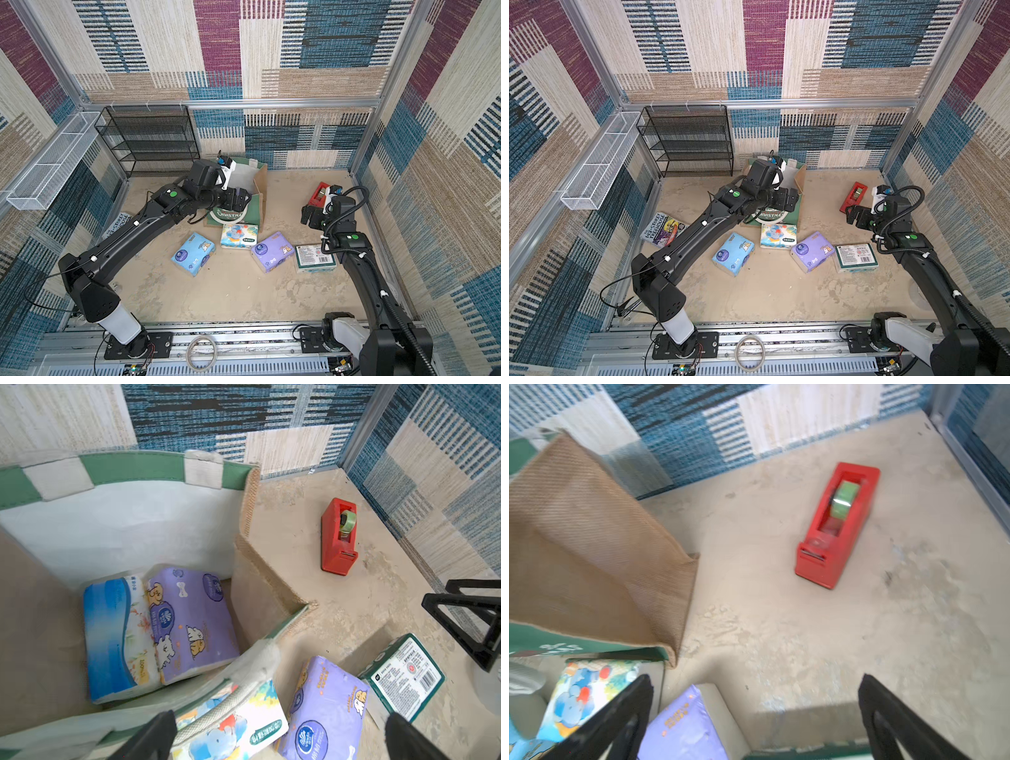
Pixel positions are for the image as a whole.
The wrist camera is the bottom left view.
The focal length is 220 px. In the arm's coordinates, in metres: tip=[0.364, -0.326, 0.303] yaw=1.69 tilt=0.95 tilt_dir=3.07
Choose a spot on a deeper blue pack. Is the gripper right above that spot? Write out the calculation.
Deeper blue pack: at (111, 640)
Spot straight below the gripper: (235, 698)
Gap right in the image ≈ -0.154 m
Gap up in the image ≈ 0.060 m
Image right, in the arm's axes = (cos(yaw), sin(yaw)) = (cos(1.69), sin(1.69)) = (-0.119, 0.993)
Image up, in the arm's axes = (-sin(yaw), cos(yaw)) = (-0.993, -0.119)
Move = gap right × image right + gap up × image up = -0.154 × (-0.119, 0.993) + 0.060 × (-0.993, -0.119) = (-0.041, -0.160) m
Target = tip + move = (0.364, -0.326) + (-0.041, -0.160) = (0.323, -0.486) m
Distance to move = √((-0.041)² + (-0.160)²) = 0.165 m
Lined up (within 0.02 m)? 0.165 ≥ 0.02, so no
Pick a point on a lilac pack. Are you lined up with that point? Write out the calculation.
Lilac pack: at (190, 619)
Spot straight below the gripper: (235, 698)
Gap right in the image ≈ -0.069 m
Gap up in the image ≈ 0.087 m
Image right, in the arm's axes = (cos(yaw), sin(yaw)) = (cos(1.69), sin(1.69)) = (-0.119, 0.993)
Image up, in the arm's axes = (-sin(yaw), cos(yaw)) = (-0.993, -0.119)
Move = gap right × image right + gap up × image up = -0.069 × (-0.119, 0.993) + 0.087 × (-0.993, -0.119) = (-0.078, -0.079) m
Target = tip + move = (0.364, -0.326) + (-0.078, -0.079) = (0.286, -0.405) m
Distance to move = √((-0.078)² + (-0.079)²) = 0.111 m
Lined up (within 0.02 m)? 0.111 ≥ 0.02, so no
